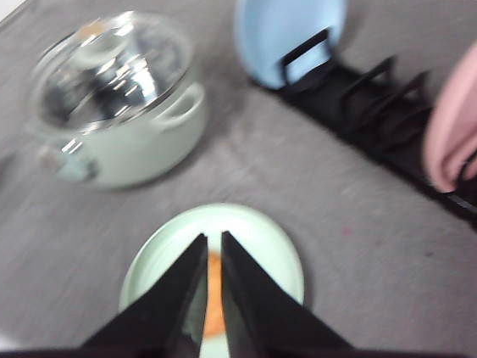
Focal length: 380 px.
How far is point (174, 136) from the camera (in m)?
0.507
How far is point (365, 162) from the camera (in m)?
0.526
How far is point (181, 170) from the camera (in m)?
0.573
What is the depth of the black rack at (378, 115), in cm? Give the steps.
Real size ~ 13.2 cm
Edges: (369, 157), (426, 72)
Apparent size = sqrt((426 - 369)**2 + (157 - 72)**2) = 102 px
Distance = focal length * real size / apparent size = 380 * 13.2 / 102 = 49.2 cm
